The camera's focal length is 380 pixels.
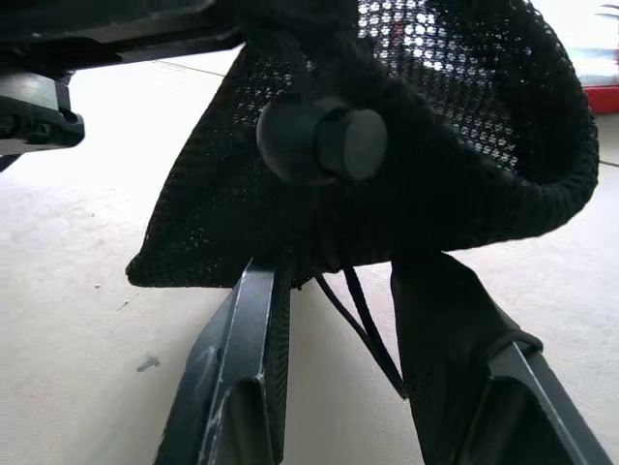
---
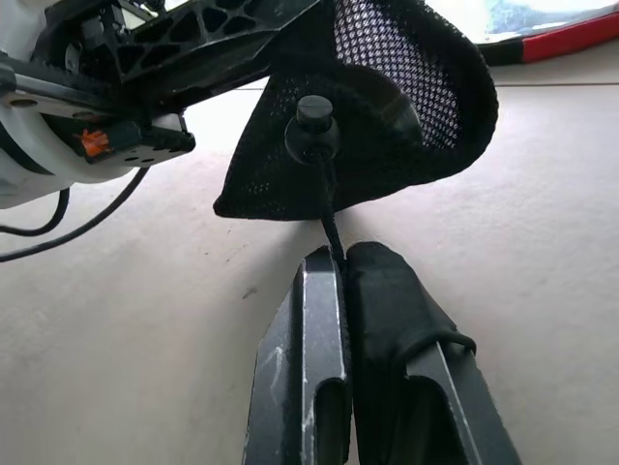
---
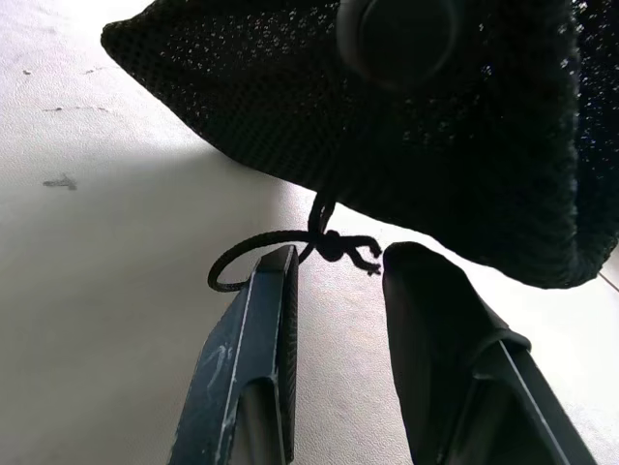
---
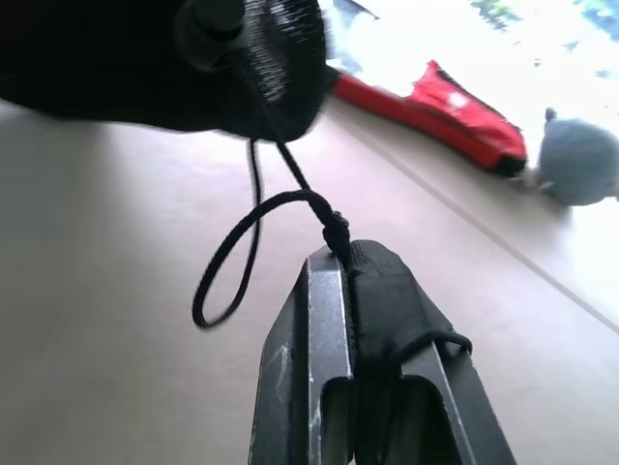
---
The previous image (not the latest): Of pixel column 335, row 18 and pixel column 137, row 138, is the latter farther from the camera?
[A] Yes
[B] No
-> A
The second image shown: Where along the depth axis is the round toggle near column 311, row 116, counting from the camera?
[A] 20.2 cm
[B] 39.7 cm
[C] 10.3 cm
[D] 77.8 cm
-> C
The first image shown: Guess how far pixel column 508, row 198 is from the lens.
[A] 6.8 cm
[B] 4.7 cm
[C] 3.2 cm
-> A
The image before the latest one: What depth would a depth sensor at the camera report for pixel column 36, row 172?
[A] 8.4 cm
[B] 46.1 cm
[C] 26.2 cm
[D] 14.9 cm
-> D
